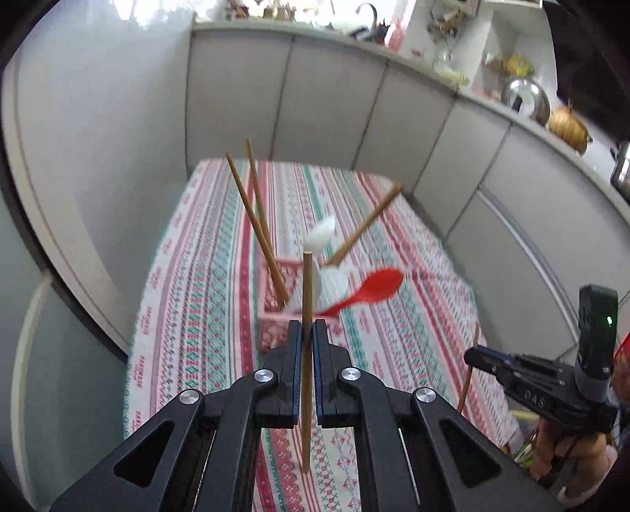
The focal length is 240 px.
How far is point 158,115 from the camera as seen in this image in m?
0.55

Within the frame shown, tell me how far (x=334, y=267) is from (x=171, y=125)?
854 mm

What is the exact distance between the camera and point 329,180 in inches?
24.78

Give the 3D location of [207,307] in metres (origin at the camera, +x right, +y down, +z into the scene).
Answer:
(-0.138, 0.057, 0.309)

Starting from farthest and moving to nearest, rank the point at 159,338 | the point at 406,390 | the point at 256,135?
the point at 256,135 → the point at 406,390 → the point at 159,338

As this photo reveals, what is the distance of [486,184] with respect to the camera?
2.460 feet

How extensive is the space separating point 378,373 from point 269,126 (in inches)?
39.31

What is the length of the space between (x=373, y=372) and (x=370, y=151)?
105.4cm

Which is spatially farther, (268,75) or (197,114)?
(197,114)

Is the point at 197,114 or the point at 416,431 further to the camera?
the point at 197,114

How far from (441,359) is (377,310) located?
0.14 metres

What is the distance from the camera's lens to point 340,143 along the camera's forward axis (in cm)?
100.9

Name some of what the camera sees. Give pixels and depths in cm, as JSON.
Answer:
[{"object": "tablecloth", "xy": [394, 347], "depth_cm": 33.3}]

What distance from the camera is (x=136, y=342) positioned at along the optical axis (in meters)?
0.24

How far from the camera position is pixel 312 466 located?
0.20 m

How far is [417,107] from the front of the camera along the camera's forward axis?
877 millimetres

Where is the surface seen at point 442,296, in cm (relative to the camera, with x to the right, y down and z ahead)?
(26.7, 6.0, 42.6)

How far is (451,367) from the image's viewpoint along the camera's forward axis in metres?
0.32
